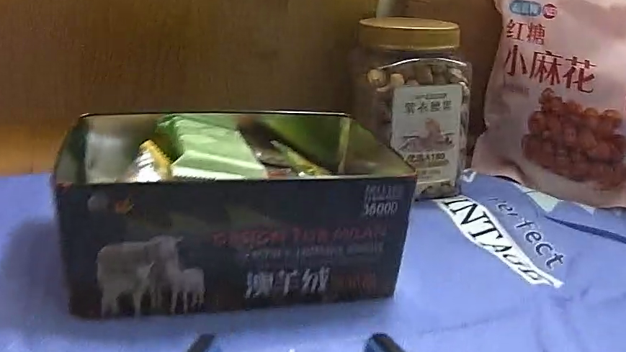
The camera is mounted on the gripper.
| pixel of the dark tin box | (x=234, y=257) |
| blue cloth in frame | Yes |
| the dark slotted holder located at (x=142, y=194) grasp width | Can't see any dark slotted holder |
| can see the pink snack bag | Yes |
